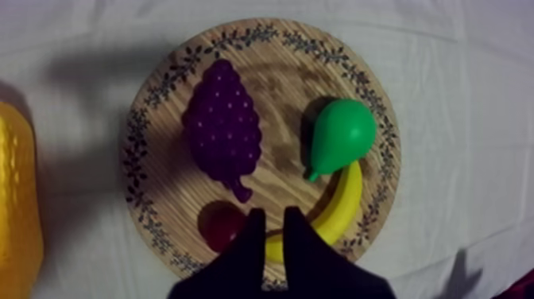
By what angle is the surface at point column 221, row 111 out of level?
Approx. 13 degrees
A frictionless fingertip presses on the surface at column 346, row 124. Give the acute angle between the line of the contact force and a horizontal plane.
Approx. 64 degrees
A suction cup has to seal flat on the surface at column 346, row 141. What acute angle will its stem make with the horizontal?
Approx. 64 degrees
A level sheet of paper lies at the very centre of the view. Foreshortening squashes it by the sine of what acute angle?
Approx. 75 degrees
